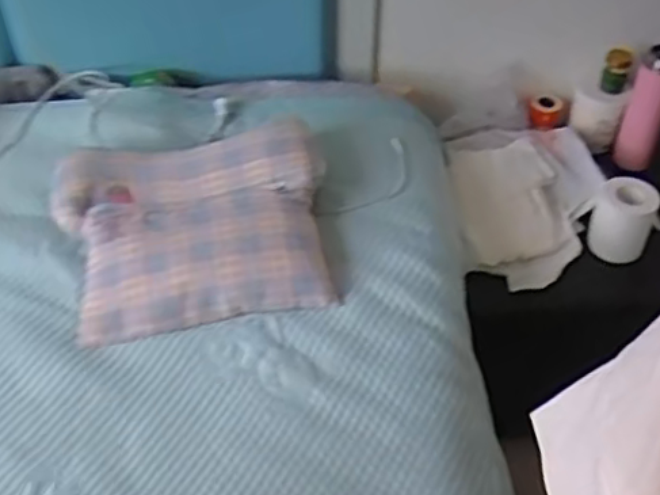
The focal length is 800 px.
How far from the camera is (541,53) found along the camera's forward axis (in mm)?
1318

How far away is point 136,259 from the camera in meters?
0.96

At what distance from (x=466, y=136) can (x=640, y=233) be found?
31.9 centimetres

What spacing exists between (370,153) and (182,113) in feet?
0.92

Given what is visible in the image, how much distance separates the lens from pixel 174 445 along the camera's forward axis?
33.70 inches

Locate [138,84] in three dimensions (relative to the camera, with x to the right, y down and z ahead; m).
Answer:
(-0.281, -0.240, 1.184)

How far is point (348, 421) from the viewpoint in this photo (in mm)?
861

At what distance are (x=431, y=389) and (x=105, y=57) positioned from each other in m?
0.71

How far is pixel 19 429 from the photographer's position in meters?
0.88

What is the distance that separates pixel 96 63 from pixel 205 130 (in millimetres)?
207

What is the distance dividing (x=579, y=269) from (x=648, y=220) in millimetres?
122

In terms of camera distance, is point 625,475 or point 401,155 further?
point 401,155

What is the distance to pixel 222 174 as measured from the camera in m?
1.04

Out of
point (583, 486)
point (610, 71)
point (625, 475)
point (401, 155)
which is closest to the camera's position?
point (625, 475)

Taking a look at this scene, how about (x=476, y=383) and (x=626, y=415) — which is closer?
(x=626, y=415)

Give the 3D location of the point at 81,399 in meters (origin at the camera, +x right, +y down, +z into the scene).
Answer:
(-0.274, 0.168, 0.900)

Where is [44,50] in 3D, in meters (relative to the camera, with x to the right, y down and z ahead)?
(-0.420, -0.289, 1.184)

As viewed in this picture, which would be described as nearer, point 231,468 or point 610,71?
point 231,468

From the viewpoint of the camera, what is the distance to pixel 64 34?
1.16 meters

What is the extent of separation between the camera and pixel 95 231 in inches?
39.28

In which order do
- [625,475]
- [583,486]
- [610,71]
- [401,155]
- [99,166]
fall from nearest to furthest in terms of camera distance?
1. [625,475]
2. [583,486]
3. [99,166]
4. [401,155]
5. [610,71]

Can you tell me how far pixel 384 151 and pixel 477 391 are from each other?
0.42 m

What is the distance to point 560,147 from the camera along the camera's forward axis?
130.5cm
